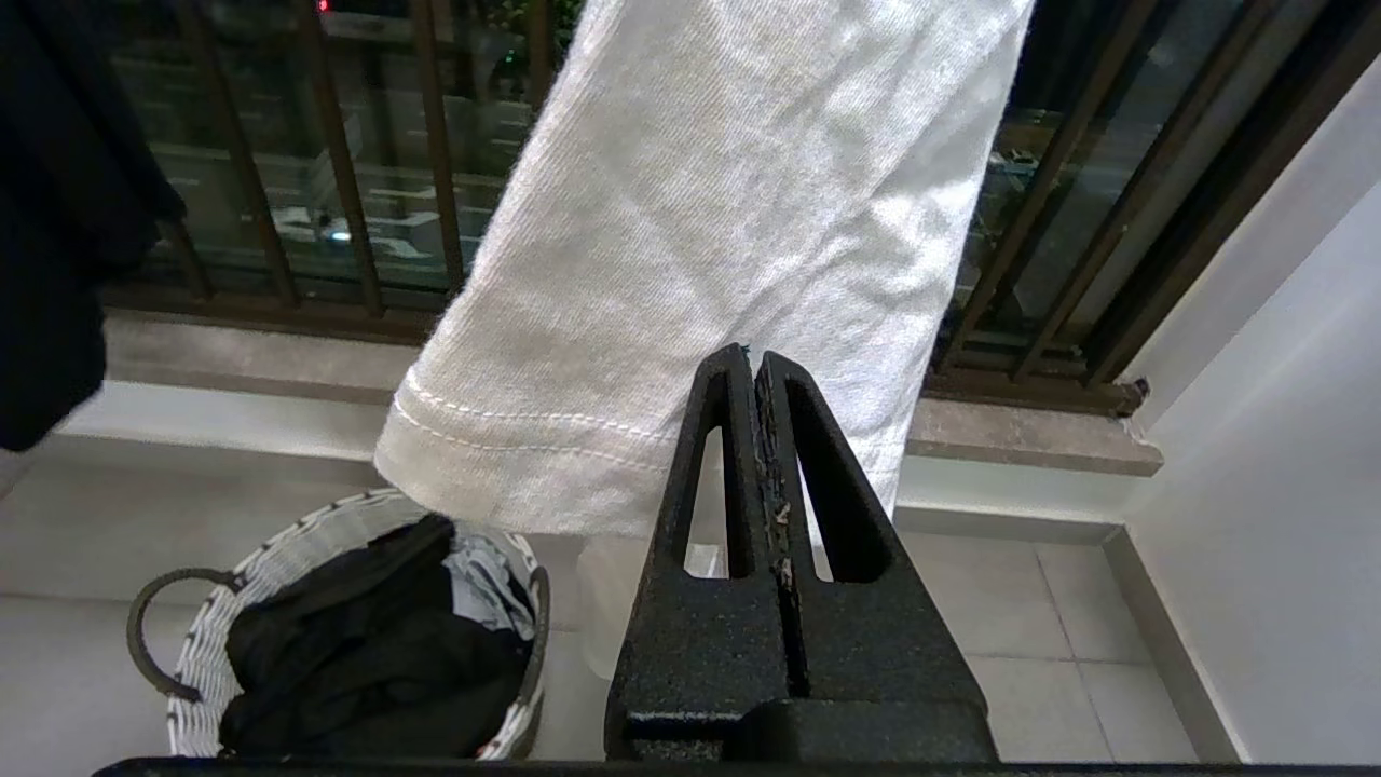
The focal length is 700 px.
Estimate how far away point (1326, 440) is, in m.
0.89
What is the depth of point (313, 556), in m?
0.81
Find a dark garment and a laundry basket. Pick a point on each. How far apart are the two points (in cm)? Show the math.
Dark garment: at (381, 678), depth ≈ 69.1 cm
Laundry basket: at (338, 530), depth ≈ 82.1 cm
Offset in the image plane ≈ 16.4 cm
Depth offset = 82.1 - 69.1 = 13.0 cm
Total distance = √(offset in the image plane² + depth offset²) = √(16.4² + 13.0²) = 20.9 cm
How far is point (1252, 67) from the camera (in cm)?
83.0
